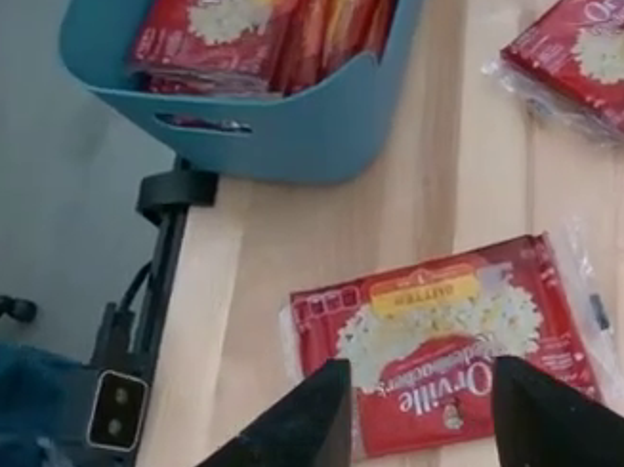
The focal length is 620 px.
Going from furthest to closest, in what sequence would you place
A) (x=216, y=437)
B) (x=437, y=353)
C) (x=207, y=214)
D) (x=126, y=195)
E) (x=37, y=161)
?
1. (x=37, y=161)
2. (x=126, y=195)
3. (x=207, y=214)
4. (x=216, y=437)
5. (x=437, y=353)

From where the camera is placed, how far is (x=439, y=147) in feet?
1.316

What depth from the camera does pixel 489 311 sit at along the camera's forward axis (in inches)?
13.15

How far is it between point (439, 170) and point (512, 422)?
1.039ft

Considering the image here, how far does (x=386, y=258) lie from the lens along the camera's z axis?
1.252ft

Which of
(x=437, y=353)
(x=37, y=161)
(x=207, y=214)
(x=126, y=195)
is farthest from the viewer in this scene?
(x=37, y=161)

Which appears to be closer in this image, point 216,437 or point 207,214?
point 216,437

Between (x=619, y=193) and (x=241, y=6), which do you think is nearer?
(x=619, y=193)

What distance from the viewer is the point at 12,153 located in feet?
5.661

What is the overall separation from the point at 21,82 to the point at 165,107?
170.4 cm

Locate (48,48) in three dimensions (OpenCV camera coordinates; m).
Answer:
(-0.744, -0.522, 1.853)

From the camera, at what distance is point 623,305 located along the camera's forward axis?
1.074 feet

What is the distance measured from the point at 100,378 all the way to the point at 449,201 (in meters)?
0.231

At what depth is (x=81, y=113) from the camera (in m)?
1.706

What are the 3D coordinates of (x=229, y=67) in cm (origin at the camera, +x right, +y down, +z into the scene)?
(-4.7, -9.6, 37.2)

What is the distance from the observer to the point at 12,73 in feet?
6.099

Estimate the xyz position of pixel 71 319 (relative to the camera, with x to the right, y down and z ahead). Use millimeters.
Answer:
(-544, 198, 1438)

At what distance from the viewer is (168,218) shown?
444 millimetres

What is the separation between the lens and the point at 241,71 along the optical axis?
369 mm

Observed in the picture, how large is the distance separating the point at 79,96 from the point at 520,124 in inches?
61.73

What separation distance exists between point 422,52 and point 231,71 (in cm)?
14.3

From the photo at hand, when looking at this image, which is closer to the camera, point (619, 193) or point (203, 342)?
point (619, 193)

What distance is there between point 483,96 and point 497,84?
0.012m
